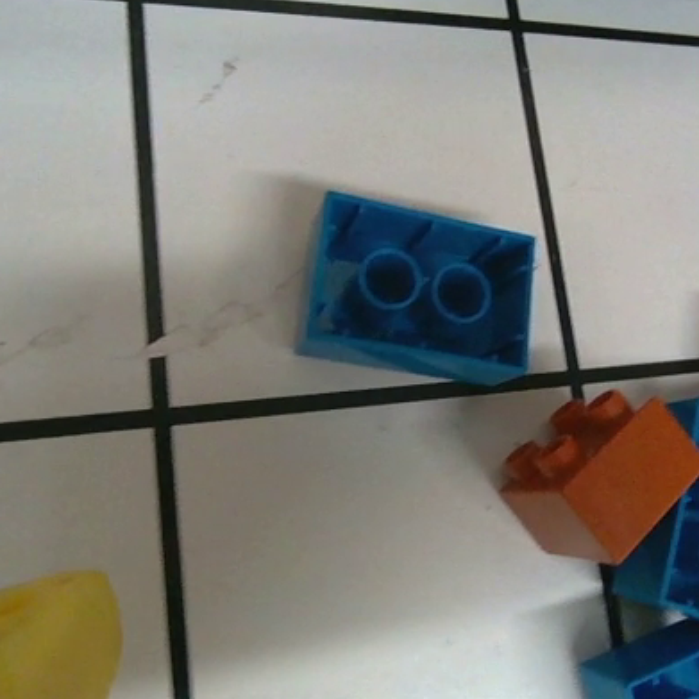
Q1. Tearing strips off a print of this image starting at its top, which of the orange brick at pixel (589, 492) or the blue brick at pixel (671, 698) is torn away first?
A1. the orange brick

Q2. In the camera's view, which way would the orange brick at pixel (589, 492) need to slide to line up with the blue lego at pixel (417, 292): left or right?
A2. left

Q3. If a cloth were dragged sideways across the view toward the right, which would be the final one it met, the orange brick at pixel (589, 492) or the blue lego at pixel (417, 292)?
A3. the orange brick

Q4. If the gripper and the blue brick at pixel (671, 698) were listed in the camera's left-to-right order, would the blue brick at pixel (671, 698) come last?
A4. yes

